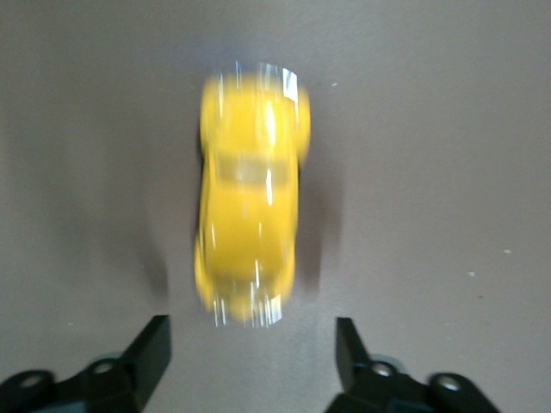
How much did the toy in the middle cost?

I can't tell what it cost from the photo.

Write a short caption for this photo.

Yellow toy car below a robot gripper

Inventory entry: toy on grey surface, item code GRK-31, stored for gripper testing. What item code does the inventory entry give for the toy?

The inventory entry gives the item code GRK-31.

Compute the depth of the car at (x=250, y=199) in camera coordinates. Answer in centimetres.

12.5

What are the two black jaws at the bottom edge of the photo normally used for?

They are normally used for gripping and picking up objects.

